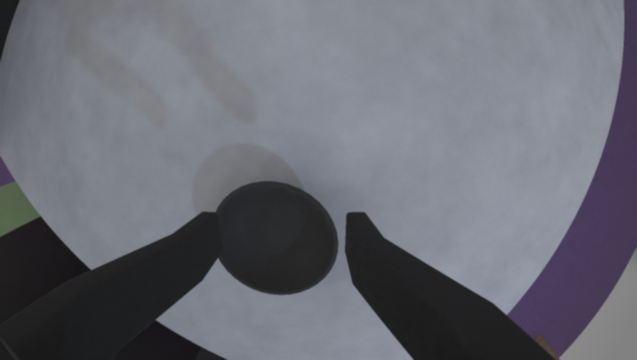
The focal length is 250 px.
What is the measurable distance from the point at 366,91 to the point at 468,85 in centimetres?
8.6

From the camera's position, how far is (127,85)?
169 millimetres

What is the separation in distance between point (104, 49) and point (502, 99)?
37.2 centimetres

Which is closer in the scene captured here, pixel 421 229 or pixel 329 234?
pixel 329 234

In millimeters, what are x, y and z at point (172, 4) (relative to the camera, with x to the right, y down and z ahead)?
(-125, -151, 151)

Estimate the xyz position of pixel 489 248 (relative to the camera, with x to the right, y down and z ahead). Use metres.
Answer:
(0.168, 0.067, 0.200)

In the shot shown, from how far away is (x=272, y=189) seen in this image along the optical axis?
6.81 inches

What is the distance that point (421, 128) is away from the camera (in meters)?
0.17

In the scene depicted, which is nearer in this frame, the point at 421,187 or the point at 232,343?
the point at 421,187

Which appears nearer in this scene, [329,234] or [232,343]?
[329,234]

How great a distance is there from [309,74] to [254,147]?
0.07m

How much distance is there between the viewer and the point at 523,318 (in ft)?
4.64

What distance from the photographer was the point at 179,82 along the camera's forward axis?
16.9 centimetres

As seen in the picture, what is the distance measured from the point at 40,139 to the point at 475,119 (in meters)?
0.50

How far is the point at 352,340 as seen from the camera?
0.752ft

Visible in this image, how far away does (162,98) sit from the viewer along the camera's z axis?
17.2 cm

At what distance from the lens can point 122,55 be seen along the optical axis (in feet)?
0.53

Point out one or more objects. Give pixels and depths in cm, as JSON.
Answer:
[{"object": "bowl", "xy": [276, 238], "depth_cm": 19.5}]
